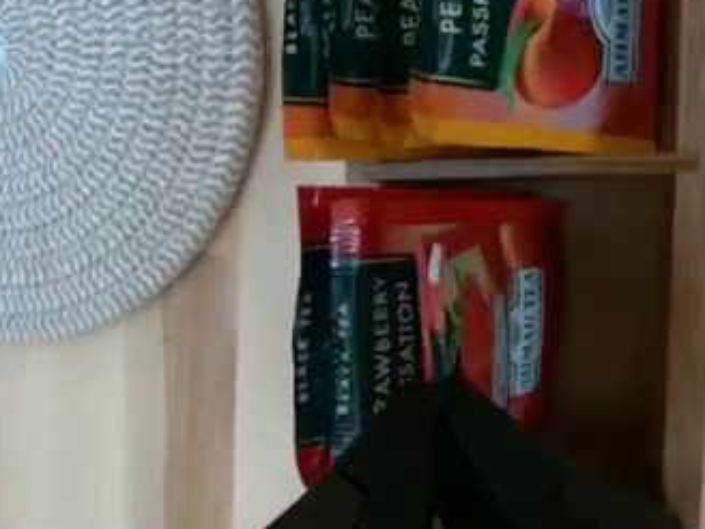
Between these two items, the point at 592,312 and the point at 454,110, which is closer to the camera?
the point at 454,110

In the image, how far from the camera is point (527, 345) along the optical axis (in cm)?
17.6

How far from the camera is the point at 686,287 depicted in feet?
0.46

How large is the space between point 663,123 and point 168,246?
0.15 meters

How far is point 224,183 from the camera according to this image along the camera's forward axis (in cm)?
21.7

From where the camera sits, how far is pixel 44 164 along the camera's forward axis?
23.8cm

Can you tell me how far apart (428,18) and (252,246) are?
0.364ft

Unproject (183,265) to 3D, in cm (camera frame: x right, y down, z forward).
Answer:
(-5.4, 0.1, 22.7)

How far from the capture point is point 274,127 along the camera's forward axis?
21.8cm

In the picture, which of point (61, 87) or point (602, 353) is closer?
point (602, 353)

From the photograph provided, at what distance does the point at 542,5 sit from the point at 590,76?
1.9 centimetres

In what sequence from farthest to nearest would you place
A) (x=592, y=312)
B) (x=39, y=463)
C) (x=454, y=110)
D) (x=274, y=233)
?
1. (x=39, y=463)
2. (x=274, y=233)
3. (x=592, y=312)
4. (x=454, y=110)

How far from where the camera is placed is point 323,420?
14.4 centimetres

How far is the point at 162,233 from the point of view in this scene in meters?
0.23

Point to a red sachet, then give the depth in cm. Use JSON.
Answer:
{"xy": [482, 308], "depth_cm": 16.0}

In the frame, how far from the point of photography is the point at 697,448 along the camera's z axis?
0.470ft

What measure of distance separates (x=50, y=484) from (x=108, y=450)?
32 millimetres

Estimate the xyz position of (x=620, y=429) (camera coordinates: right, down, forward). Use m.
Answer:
(0.075, 0.046, 0.191)
